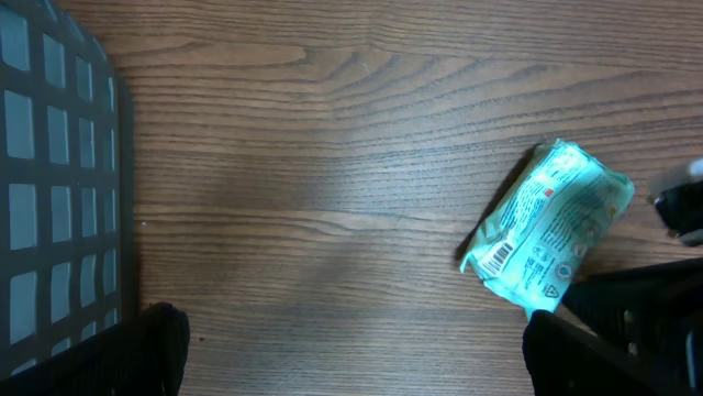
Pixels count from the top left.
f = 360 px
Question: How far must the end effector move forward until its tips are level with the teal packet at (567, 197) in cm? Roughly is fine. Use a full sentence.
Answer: Along where the gripper points, the separation between its tips and the teal packet at (567, 197) is 15 centimetres.

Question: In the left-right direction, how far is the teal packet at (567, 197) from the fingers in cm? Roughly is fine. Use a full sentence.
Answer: The lateral move that lines the hand up with the teal packet at (567, 197) is 15 centimetres to the right.

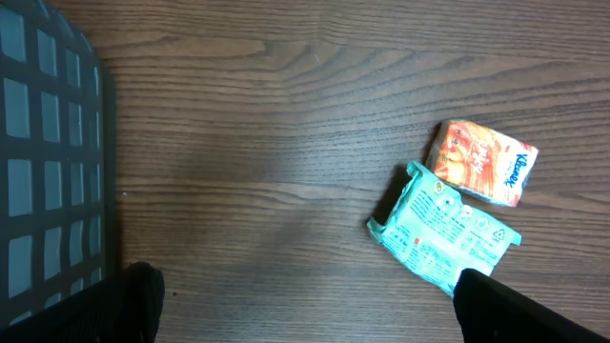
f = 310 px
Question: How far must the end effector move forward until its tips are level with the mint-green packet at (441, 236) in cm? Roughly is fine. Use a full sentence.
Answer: Along where the gripper points, the separation between its tips and the mint-green packet at (441, 236) is 13 centimetres.

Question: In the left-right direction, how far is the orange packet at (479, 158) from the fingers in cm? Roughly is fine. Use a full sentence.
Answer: The lateral move that lines the hand up with the orange packet at (479, 158) is 14 centimetres to the right.

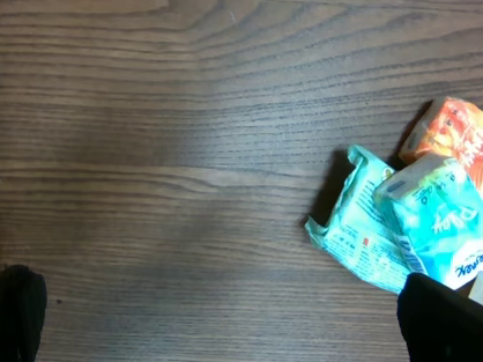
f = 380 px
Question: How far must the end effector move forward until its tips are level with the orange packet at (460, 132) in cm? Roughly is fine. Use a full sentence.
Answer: Along where the gripper points, the separation between its tips and the orange packet at (460, 132) is 16 centimetres.

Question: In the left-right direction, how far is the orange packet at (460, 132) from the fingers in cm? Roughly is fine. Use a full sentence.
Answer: The lateral move that lines the hand up with the orange packet at (460, 132) is 16 centimetres to the right.

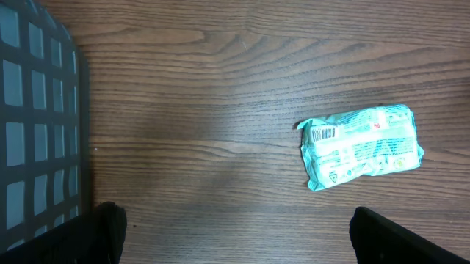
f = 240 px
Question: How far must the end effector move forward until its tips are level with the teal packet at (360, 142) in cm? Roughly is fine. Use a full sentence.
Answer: Along where the gripper points, the separation between its tips and the teal packet at (360, 142) is 15 centimetres.

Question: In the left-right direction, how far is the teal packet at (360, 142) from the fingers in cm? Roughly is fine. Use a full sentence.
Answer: The lateral move that lines the hand up with the teal packet at (360, 142) is 13 centimetres to the right.

